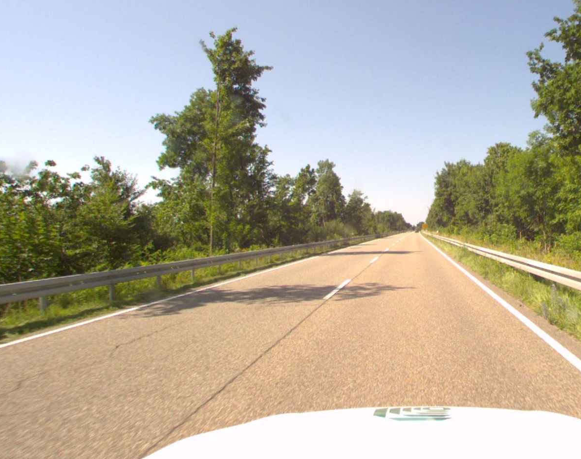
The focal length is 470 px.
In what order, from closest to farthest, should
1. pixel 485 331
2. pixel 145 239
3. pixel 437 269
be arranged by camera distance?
pixel 485 331 → pixel 437 269 → pixel 145 239

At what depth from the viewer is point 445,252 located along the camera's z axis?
1123 inches

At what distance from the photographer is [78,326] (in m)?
9.02

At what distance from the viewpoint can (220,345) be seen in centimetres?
674

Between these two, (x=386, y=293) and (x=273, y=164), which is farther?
(x=273, y=164)

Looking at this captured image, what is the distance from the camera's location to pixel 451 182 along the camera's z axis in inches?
2771

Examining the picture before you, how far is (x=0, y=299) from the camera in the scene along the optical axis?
30.0 ft

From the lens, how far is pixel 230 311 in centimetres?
959

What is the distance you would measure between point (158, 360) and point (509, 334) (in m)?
4.55

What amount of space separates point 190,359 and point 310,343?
1.49 m

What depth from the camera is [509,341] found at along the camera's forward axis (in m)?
5.72

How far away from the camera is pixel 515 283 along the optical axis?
958 centimetres

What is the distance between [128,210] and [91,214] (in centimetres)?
561

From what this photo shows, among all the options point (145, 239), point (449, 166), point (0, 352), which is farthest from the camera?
point (449, 166)

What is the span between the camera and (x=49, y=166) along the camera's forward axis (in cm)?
2067

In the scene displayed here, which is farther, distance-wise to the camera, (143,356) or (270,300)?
(270,300)

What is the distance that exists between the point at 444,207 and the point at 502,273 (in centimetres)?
6281

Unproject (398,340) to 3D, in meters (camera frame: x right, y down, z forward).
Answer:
(1.48, 1.48, 6.23)

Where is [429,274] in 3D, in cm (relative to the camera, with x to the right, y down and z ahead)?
(474, 150, 1545)

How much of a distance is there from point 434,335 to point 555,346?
1.71 m

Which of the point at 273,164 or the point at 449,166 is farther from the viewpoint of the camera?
the point at 449,166

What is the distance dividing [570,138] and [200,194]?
27.4 meters

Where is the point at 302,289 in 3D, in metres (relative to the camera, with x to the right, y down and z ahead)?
(0.42, 1.56, 12.69)
